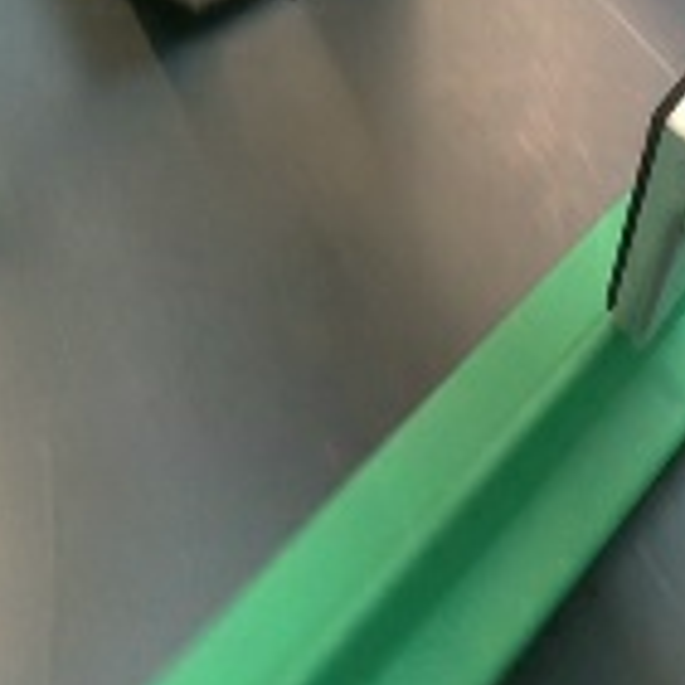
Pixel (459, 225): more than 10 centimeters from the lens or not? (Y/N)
Y
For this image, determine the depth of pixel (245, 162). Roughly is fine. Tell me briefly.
Depth: 19 centimeters.
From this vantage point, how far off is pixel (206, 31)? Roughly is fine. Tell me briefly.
Estimated at 21 centimeters.
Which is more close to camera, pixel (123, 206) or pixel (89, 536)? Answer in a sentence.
The closer one is pixel (89, 536).
